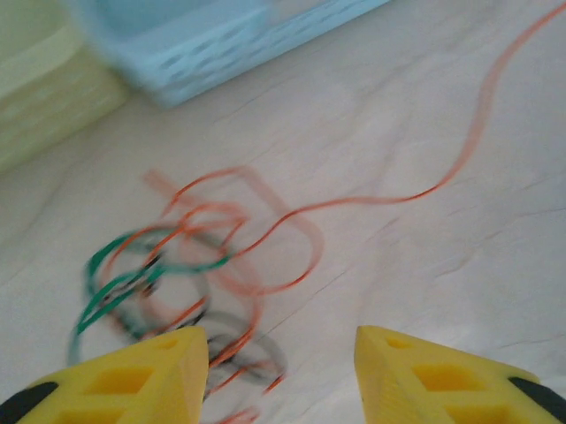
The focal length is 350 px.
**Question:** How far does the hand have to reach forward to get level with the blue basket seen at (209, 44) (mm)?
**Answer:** 107

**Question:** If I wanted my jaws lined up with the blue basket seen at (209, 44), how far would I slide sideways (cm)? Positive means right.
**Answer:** -3.2

